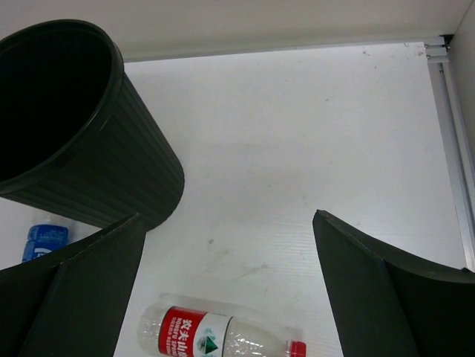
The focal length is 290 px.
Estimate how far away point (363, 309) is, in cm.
9.1
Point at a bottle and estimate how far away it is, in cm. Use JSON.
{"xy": [175, 331], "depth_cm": 38.3}
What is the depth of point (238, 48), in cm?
67.5
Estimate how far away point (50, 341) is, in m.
0.07
